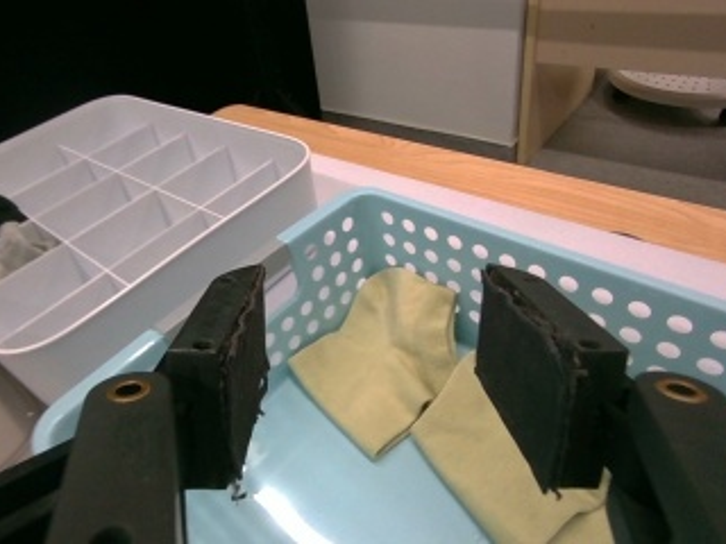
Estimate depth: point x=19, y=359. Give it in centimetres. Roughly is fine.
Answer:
23
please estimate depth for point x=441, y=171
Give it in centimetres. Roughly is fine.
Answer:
49
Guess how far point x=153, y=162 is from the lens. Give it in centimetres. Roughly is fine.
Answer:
44
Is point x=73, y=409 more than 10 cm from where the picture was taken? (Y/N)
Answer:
Y
